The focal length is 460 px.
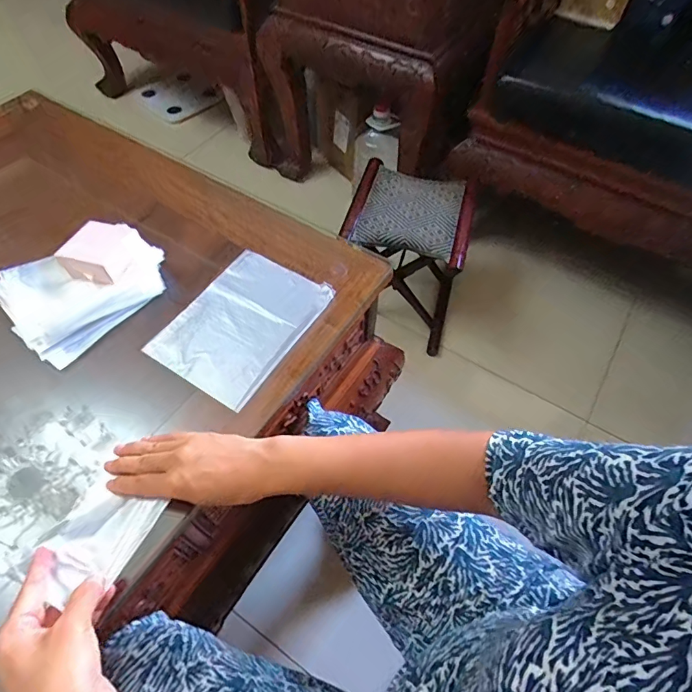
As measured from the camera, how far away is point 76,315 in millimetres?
550

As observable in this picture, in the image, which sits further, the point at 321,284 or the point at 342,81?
the point at 342,81

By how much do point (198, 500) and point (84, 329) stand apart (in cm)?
27.8

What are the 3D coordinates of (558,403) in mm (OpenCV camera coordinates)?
(543, 146, 1163)

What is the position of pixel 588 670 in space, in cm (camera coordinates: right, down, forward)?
(12.6, 16.8, 23.7)

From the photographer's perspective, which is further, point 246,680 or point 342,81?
point 342,81

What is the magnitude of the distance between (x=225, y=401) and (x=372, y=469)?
187 millimetres

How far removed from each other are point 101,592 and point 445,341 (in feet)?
3.25

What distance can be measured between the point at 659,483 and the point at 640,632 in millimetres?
81

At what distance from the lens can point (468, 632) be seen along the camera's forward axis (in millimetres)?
445

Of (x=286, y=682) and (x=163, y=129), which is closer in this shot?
(x=286, y=682)

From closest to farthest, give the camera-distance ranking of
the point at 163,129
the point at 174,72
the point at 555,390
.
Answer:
the point at 555,390, the point at 174,72, the point at 163,129

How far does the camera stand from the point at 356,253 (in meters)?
0.63

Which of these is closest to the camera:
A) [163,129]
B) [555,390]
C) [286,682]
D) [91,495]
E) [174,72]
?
[91,495]

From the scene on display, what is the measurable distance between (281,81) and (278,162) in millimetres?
277

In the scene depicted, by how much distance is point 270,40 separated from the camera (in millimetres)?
1376

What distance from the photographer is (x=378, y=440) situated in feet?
1.41

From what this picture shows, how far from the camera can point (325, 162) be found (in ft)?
5.24

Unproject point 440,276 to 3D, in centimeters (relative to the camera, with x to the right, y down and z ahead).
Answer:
(27.3, -20.0, 131.0)

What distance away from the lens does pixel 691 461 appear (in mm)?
259

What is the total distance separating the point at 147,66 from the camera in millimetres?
1800

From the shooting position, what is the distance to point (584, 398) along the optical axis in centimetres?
114.5

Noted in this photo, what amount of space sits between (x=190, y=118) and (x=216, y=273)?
5.096 feet
